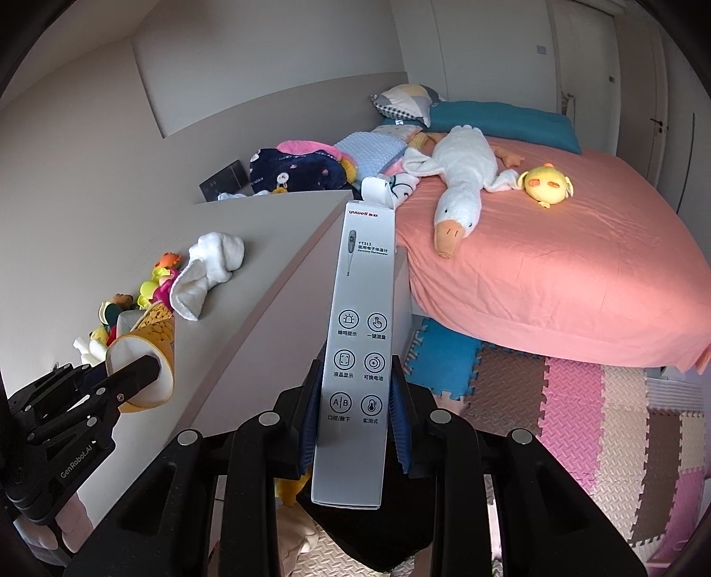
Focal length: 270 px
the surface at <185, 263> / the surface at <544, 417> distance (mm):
1100
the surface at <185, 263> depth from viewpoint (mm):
393
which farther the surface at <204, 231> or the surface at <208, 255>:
surface at <204, 231>
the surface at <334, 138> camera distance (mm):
1186
